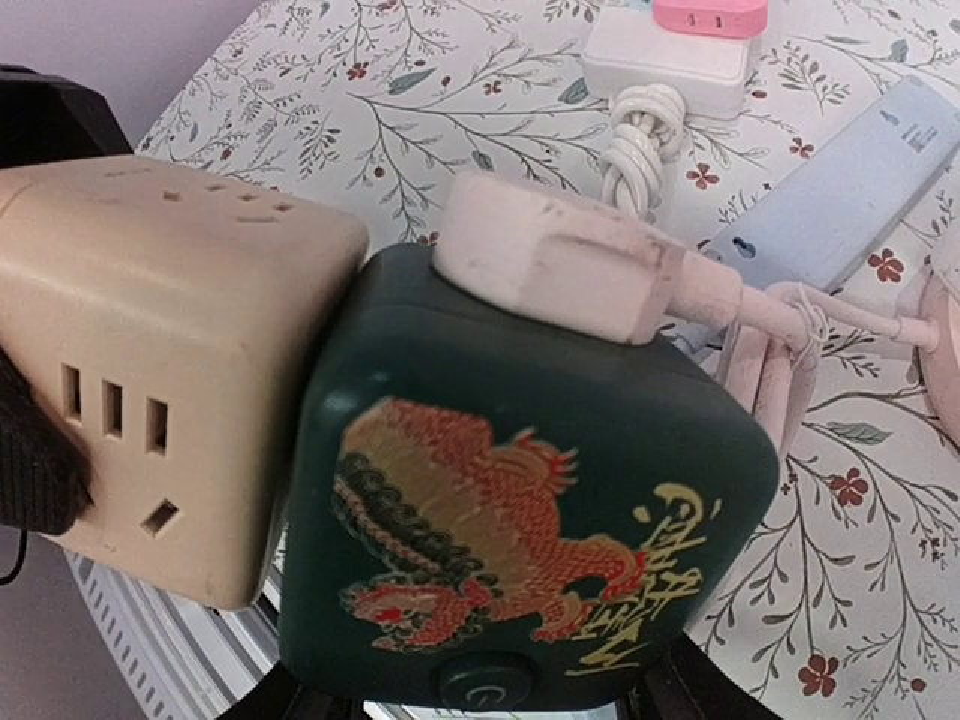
Laying a cloth over one half of the frame, right or left, which half leaves the beige cube adapter covered?
left
Panning which way, right or left, would bring the beige cube adapter through the centre of the view before it exits?
left
